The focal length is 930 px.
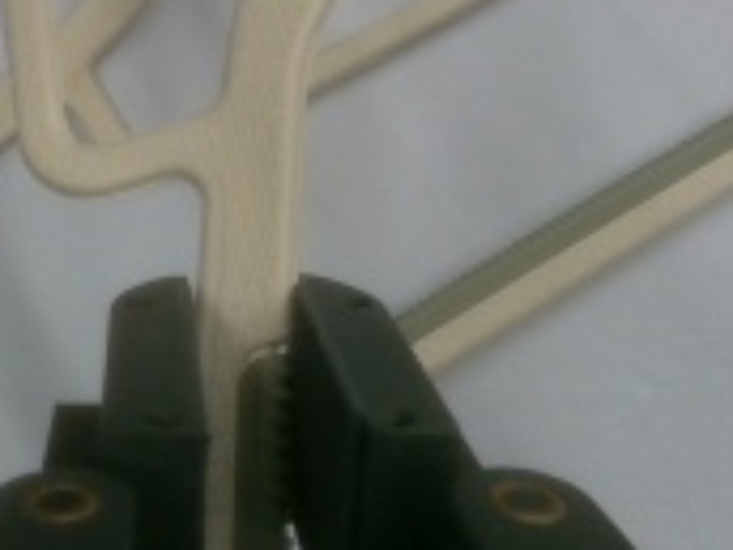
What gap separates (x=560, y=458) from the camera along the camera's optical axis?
179 millimetres

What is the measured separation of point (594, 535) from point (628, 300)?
0.127 meters

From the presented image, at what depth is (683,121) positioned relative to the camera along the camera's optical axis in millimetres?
205

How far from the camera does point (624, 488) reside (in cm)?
18.1

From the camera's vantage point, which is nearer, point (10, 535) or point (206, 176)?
point (10, 535)

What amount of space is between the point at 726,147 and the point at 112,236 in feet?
0.405

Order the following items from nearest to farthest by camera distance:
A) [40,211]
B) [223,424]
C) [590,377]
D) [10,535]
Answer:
[10,535], [223,424], [40,211], [590,377]

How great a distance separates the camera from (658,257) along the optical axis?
0.195m

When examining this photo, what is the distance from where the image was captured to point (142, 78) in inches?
6.89

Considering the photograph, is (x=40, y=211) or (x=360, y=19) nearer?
(x=40, y=211)

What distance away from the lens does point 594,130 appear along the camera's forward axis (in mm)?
199

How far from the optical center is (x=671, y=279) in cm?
19.5

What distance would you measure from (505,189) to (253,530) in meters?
0.116

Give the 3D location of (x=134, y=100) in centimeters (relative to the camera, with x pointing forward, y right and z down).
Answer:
(17.4, -4.5, -3.4)

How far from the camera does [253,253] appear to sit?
0.309ft

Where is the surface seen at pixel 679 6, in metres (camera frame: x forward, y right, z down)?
(0.212, 0.062, -0.056)

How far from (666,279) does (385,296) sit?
2.18 inches
